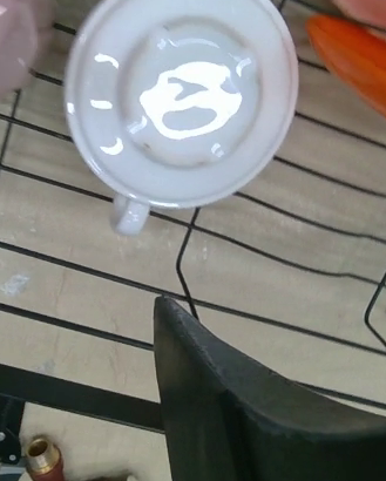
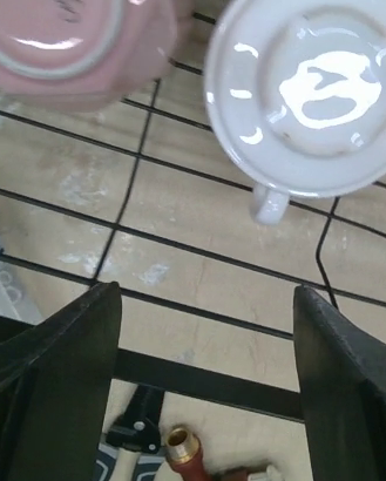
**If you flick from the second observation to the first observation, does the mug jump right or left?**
left

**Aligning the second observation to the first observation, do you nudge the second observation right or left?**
left

